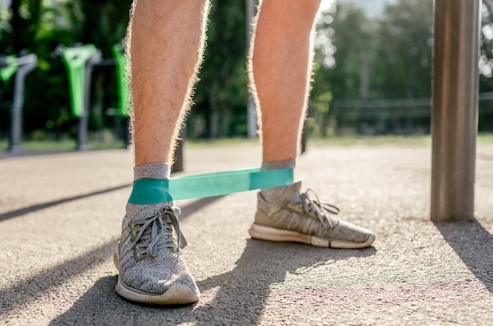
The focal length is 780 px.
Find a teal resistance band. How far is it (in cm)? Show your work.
Pixel: (207, 184)
Edges: (130, 195), (292, 175)
Span in the image = √((292 - 130)² + (195 - 175)²) = 163 px
Actual span ≈ 35.3 cm
Distance from the camera = focal length × actual span / span in the image = 780 × 35.3 / 163 = 168.9 cm
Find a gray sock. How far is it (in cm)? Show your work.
Pixel: (150, 174)
Edges: (131, 215), (159, 163)
Span in the image = √((159 - 131)² + (215 - 163)²) = 59 px
Actual span ≈ 11.9 cm
Distance from the camera = focal length × actual span / span in the image = 780 × 11.9 / 59 = 157.3 cm
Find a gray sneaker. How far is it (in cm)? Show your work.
Pixel: (306, 222)
Edges: (257, 209), (374, 238)
Span in the image = √((374 - 257)² + (238 - 209)²) = 121 px
Actual span ≈ 28.0 cm
Distance from the camera = focal length × actual span / span in the image = 780 × 28.0 / 121 = 180.5 cm
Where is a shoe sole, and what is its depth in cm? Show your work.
Pixel: (304, 238)
Edges: (249, 231), (368, 246)
Span in the image = √((368 - 249)² + (246 - 231)²) = 120 px
Actual span ≈ 28.4 cm
Distance from the camera = focal length × actual span / span in the image = 780 × 28.4 / 120 = 184.6 cm
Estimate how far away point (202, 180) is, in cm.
168.7
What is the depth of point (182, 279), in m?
1.457
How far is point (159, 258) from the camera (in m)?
1.512
